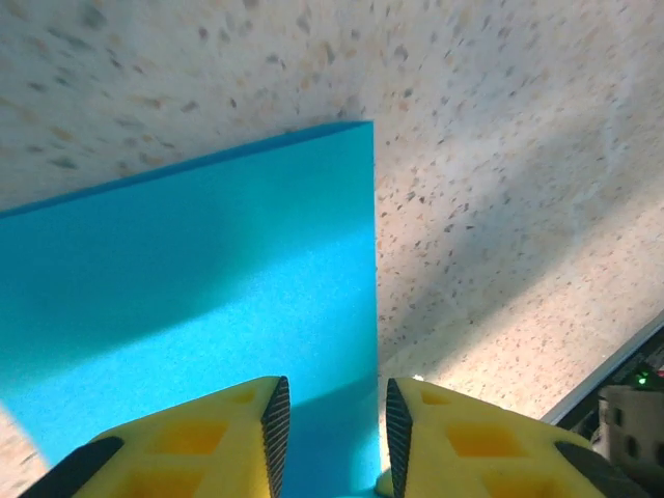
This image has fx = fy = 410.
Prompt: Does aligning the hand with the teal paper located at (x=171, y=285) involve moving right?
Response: No

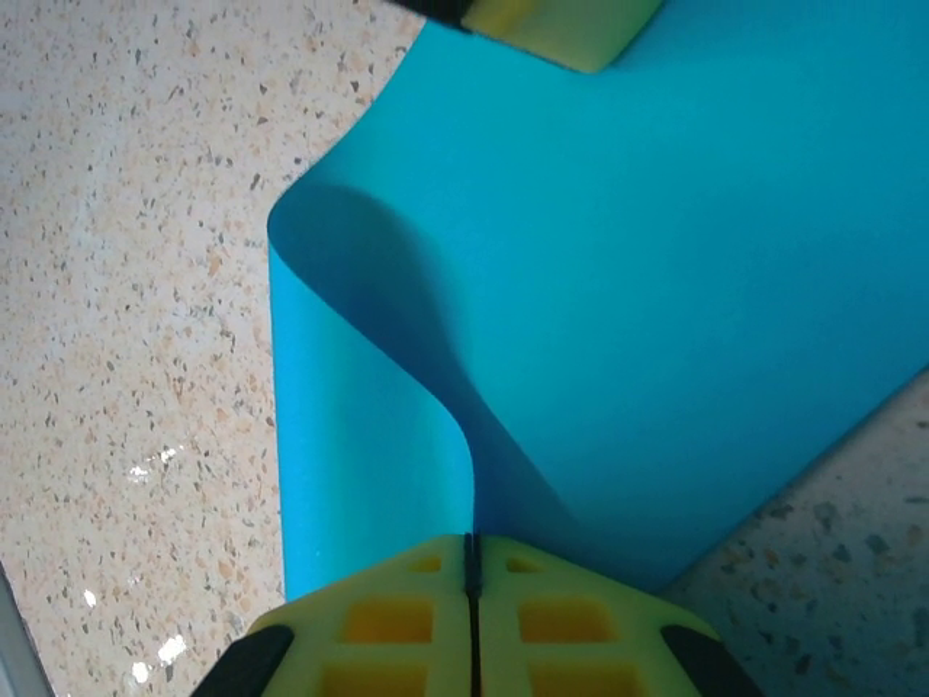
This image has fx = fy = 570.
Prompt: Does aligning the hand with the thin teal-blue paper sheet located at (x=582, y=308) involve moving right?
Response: Yes

